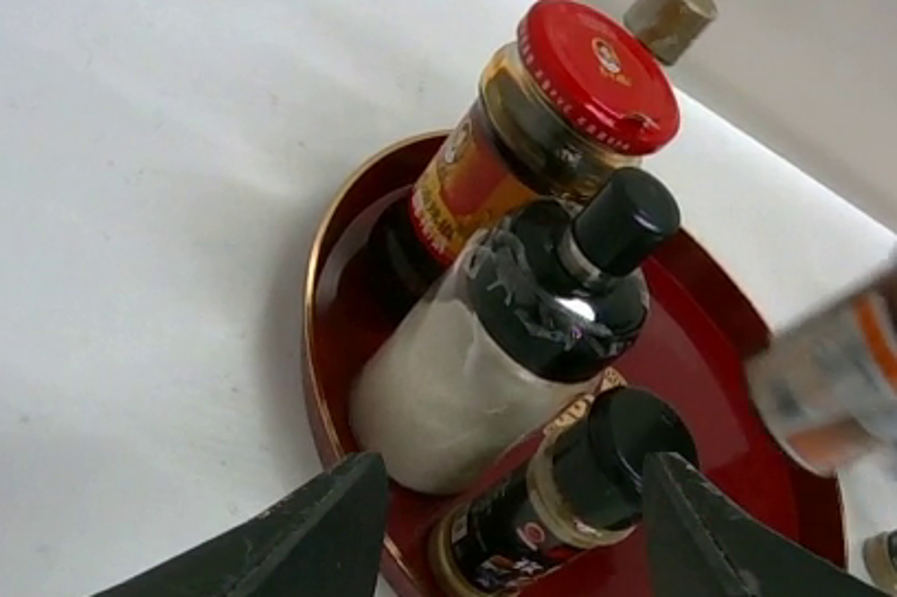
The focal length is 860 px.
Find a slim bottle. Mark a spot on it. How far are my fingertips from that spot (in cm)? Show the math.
Where the fingertips would meet: pixel (511, 472), depth ≈ 14.9 cm
Slim bottle: pixel (566, 505), depth ≈ 25.8 cm
Forward = object depth - fingertip depth = 25.8 - 14.9 = 10.9 cm
Right of the fingertips ≈ 1.3 cm
Down from the fingertips ≈ 2.2 cm
Total distance = √(forward² + right² + down²) = √(10.9² + 1.3² + 2.2²) = 11.2 cm
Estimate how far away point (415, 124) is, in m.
0.444
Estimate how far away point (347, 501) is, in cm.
12.8
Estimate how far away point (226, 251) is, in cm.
33.4
